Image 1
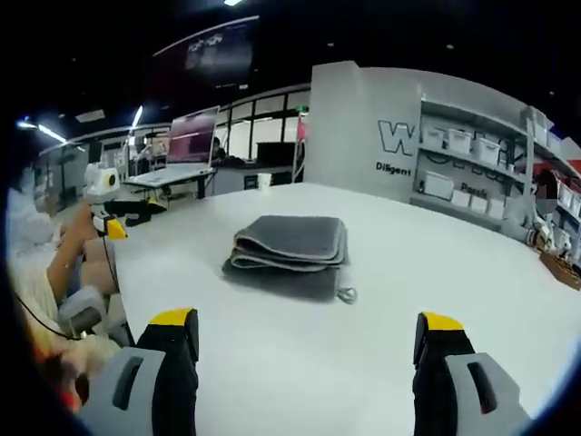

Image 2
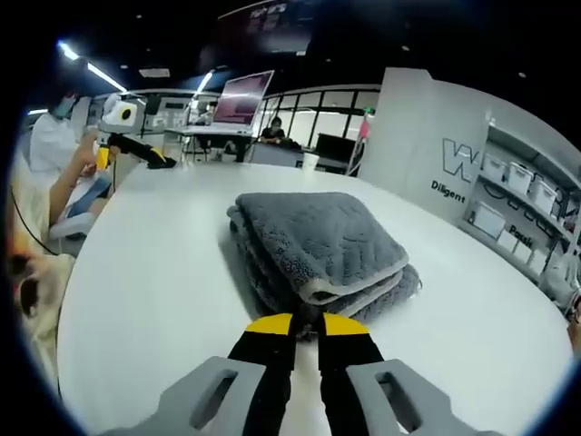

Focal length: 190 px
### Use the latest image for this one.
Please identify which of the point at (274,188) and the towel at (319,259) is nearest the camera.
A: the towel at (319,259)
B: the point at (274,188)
A

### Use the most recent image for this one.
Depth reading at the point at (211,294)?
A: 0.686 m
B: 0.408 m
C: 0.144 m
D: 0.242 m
C

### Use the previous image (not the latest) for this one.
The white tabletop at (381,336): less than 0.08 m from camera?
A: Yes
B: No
B

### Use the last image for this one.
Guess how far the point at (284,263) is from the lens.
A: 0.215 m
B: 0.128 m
B

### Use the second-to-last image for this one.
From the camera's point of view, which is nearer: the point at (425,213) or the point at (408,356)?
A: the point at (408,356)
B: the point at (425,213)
A

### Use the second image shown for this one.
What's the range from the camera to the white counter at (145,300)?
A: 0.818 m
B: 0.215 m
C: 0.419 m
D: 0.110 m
D

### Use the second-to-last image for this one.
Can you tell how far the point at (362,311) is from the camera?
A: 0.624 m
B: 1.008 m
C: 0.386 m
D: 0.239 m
D

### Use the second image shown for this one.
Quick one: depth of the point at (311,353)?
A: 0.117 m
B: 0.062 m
A

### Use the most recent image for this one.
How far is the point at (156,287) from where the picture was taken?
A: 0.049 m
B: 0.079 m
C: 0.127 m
C

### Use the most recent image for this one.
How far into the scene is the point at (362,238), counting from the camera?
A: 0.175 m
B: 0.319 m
A

